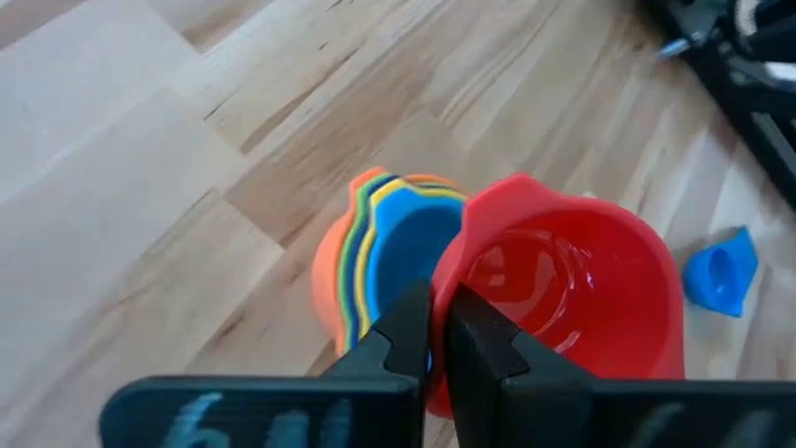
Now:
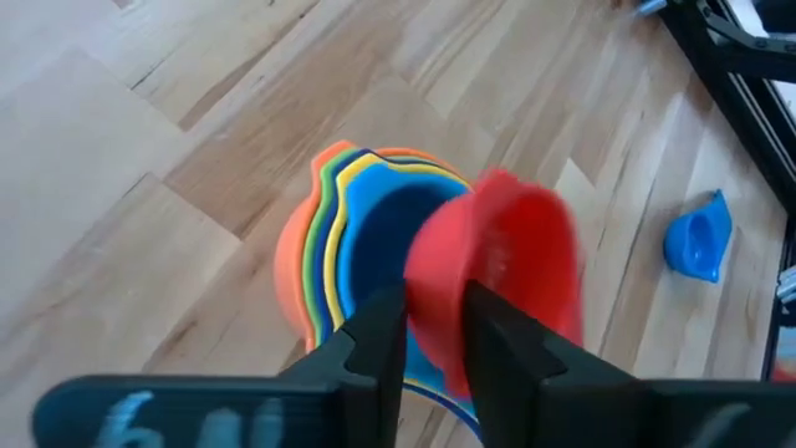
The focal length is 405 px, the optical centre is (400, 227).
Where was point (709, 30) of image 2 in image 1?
[733, 71]
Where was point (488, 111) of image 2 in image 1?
[510, 144]
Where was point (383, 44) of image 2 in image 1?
[416, 82]
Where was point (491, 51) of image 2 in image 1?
[515, 89]
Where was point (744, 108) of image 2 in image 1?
[772, 146]
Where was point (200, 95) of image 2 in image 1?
[258, 124]
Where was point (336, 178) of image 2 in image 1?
[369, 198]
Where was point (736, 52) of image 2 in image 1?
[762, 93]
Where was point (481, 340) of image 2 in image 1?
on the gripper
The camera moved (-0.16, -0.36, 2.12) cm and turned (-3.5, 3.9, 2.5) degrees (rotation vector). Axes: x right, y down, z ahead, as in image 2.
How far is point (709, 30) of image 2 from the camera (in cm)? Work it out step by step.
Same point in image 1: (733, 71)
Lens distortion: small
Without the rotation = (733, 71) rotated by (3.5, -3.9, -2.5) degrees = (690, 37)
Disparity in x = 690 - 709 = -19 px
Pixels from centre = 690 - 400 = 290 px
Depth = (focal length * move right - pixels from centre * move ahead) / disparity = (405 * (-0.16) - 290 * 2.12) / (-19) = (-64.8 - 614.8) / (-19) = -679.6 / (-19) = 35.8 cm
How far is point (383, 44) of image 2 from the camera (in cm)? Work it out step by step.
Same point in image 1: (416, 82)
Lens distortion: small
Without the rotation = (416, 82) rotated by (3.5, -3.9, -2.5) degrees = (381, 53)
Disparity in y = 53 - 44 = 9 px, too small to triangulate
Depth ~ 21.5 cm
